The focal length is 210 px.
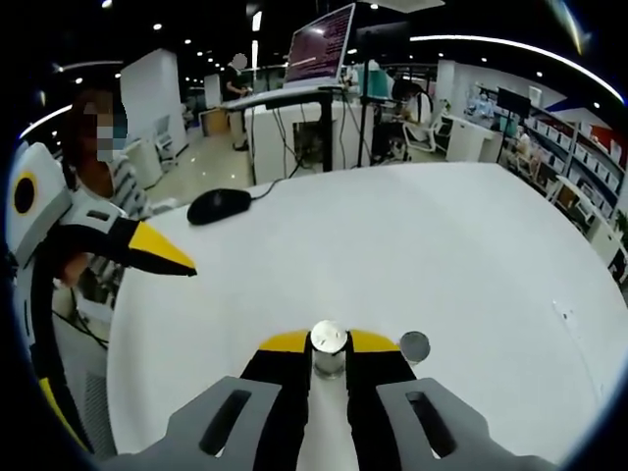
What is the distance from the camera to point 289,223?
0.285 metres

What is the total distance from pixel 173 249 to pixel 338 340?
0.360 feet

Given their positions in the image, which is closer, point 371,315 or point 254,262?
point 371,315

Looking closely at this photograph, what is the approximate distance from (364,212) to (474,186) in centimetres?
34.2

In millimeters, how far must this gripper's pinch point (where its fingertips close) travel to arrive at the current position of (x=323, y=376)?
48

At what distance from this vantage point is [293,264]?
22.9 cm

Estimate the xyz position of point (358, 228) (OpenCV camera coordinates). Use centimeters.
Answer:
(4.6, -1.6, 27.9)

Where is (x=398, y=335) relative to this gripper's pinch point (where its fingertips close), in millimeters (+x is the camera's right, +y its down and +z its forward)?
(63, 24, 39)

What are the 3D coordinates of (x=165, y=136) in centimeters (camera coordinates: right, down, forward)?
(-255.2, -165.2, 229.4)

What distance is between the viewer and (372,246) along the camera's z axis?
25.2 cm

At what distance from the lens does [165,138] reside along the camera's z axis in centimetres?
231.4

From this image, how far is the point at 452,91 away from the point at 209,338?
20.075ft

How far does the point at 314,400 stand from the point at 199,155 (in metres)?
4.060

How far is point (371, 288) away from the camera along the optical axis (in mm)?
204

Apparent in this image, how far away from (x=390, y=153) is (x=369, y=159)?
0.839 ft

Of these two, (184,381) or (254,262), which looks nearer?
(184,381)

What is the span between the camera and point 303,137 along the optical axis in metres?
2.149

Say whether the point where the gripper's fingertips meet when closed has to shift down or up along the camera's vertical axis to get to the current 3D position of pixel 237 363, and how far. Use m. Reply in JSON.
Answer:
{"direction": "down", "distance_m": 0.043}

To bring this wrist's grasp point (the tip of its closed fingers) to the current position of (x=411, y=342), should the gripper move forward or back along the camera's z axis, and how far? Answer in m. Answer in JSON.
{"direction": "back", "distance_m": 0.027}

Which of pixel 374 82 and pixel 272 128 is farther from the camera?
pixel 272 128

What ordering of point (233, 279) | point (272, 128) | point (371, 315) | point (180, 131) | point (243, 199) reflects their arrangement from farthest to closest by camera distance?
point (180, 131) → point (272, 128) → point (243, 199) → point (233, 279) → point (371, 315)

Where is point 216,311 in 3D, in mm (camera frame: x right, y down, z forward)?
(-108, 72, 180)

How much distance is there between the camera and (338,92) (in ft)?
1.178

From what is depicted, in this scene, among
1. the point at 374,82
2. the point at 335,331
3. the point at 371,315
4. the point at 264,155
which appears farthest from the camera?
the point at 264,155

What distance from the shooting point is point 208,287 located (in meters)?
0.200

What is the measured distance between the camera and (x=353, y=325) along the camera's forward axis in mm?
174

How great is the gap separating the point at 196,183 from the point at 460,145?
3.737m
